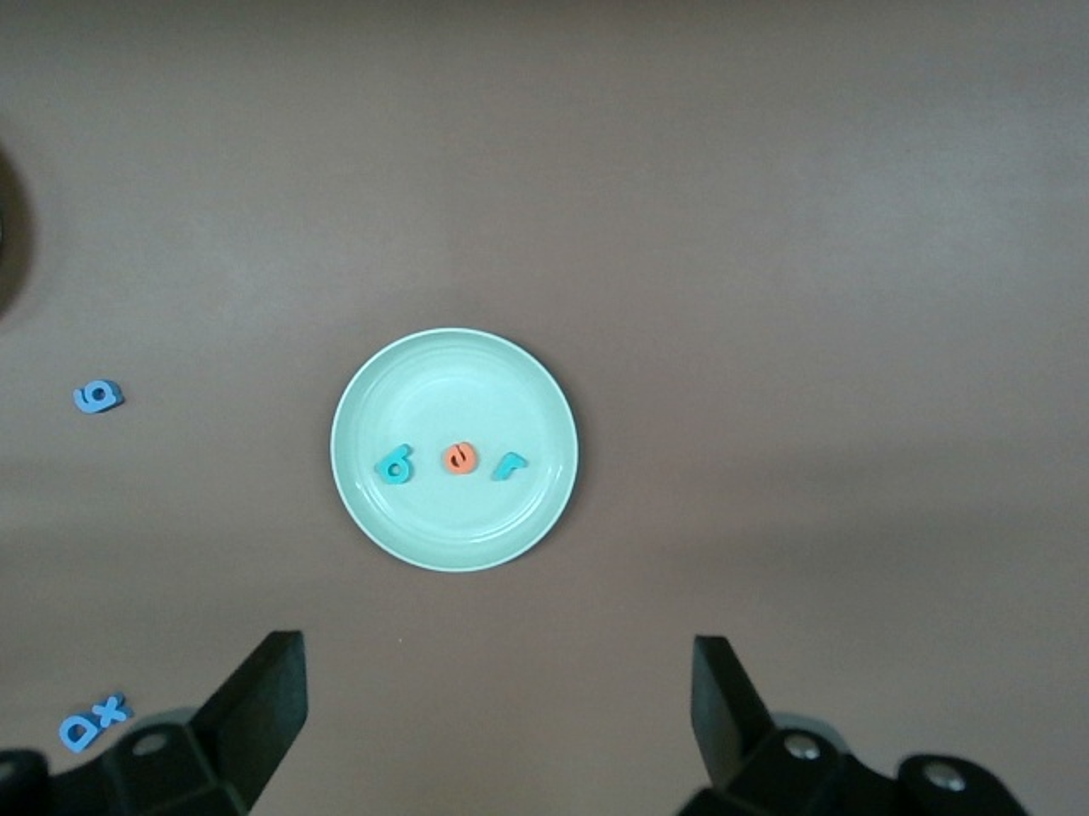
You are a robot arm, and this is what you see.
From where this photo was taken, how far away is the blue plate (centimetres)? Its depth is about 54.6 centimetres.
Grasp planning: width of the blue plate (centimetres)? Something like 20.0 centimetres.
